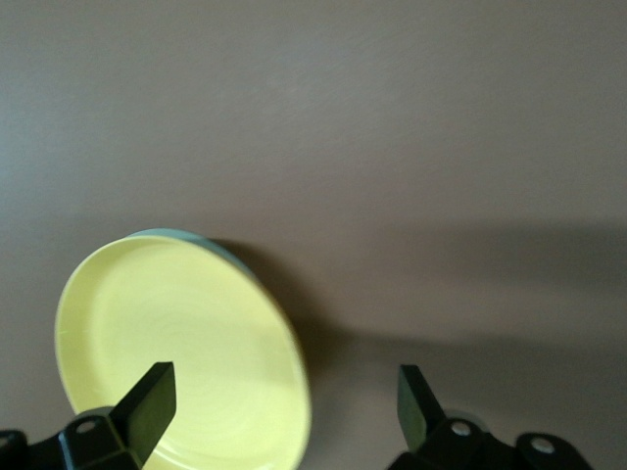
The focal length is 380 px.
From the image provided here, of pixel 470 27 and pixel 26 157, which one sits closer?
pixel 470 27

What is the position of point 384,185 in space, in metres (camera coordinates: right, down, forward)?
(0.039, -0.029, 0.214)

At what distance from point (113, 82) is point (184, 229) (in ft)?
0.368

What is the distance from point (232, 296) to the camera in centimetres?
24.5

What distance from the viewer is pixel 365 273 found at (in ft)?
0.744

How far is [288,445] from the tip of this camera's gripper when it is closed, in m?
0.109

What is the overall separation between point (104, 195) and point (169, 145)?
0.070 metres

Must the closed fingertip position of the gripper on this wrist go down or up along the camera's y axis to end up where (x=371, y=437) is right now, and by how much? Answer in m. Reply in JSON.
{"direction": "down", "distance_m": 0.071}

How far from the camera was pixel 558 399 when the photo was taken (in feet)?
0.674

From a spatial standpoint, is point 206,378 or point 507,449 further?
point 206,378

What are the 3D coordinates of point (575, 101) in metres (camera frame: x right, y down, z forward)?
(0.124, -0.065, 0.179)

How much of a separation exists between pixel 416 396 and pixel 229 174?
0.175m

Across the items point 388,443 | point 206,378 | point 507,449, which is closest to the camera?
point 507,449

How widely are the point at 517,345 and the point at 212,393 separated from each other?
7.87 inches

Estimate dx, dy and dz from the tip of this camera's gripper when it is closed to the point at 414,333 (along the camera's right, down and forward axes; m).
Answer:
(0.069, -0.002, 0.060)

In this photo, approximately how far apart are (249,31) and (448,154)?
0.446ft

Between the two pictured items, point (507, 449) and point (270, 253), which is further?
point (270, 253)

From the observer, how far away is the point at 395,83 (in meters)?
0.203

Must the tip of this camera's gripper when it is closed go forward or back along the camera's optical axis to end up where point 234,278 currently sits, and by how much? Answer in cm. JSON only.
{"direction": "forward", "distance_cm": 7.7}

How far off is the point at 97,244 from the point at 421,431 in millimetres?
270

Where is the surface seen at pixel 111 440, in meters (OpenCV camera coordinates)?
(-0.055, 0.055, 0.101)

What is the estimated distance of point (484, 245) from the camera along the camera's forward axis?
0.203m

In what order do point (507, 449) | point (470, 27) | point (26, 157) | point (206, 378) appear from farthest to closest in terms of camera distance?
point (26, 157) > point (206, 378) > point (470, 27) > point (507, 449)

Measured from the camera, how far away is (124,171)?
0.877 ft

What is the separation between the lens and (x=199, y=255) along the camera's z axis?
0.243m

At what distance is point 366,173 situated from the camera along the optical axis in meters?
0.216

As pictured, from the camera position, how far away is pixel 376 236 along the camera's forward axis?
0.221 meters
